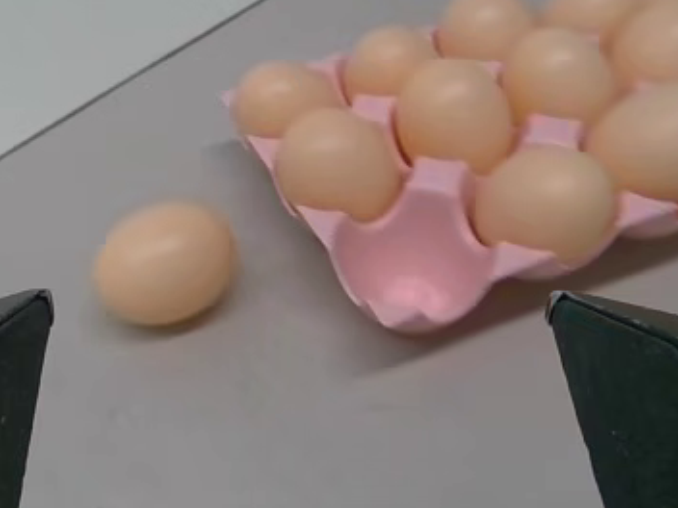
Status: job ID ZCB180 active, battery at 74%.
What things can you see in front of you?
I can see a pink egg tray with egg-shaped objects in it, another one lying loose, a grey surface and two dark gripper fingers.

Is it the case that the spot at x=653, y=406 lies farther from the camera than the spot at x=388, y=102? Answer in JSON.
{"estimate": false}

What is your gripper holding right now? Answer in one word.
Nothing

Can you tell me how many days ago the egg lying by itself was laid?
No, I can't tell when it was laid from a photo.

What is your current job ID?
ZCB180

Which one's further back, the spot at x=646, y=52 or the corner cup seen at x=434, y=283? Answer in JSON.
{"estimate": "spot at x=646, y=52"}

